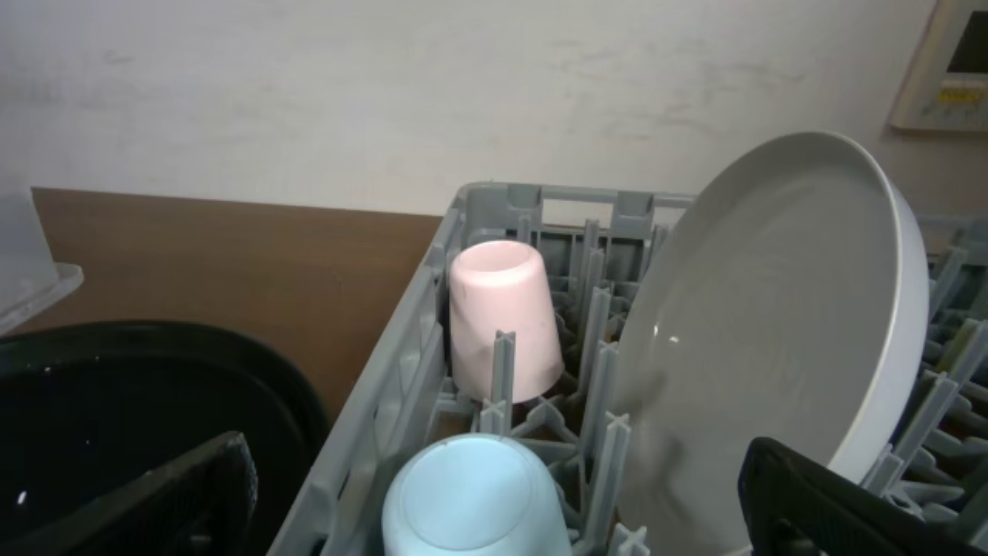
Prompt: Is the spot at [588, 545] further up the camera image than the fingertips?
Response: No.

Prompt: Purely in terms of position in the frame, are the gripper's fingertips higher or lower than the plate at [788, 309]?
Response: Lower.

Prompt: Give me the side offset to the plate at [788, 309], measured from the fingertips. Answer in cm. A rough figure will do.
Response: Right 12 cm.

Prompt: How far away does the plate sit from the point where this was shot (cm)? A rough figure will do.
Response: Roughly 21 cm.

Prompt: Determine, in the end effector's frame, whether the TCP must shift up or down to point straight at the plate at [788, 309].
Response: Down.

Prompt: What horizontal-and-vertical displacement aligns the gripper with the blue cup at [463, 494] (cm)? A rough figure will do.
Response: Left 1 cm, down 6 cm.

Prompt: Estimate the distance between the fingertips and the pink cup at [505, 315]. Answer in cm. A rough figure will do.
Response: Roughly 20 cm.

